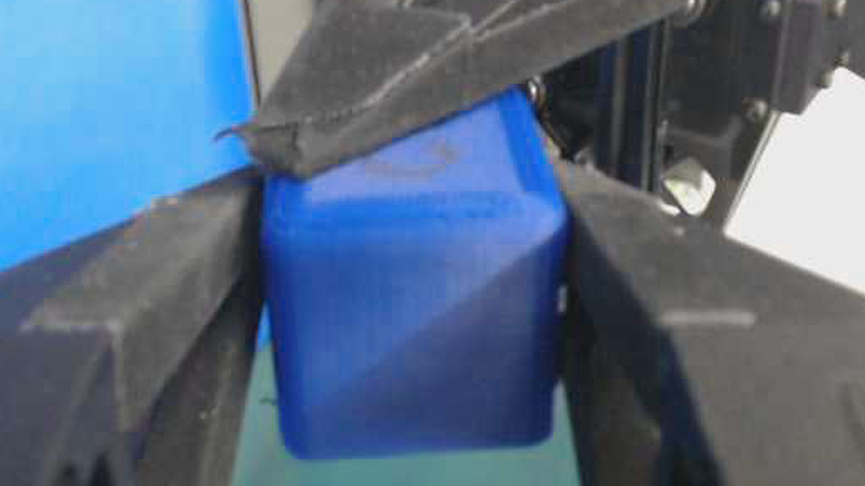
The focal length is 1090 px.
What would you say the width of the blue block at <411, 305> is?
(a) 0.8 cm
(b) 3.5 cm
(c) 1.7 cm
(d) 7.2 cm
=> b
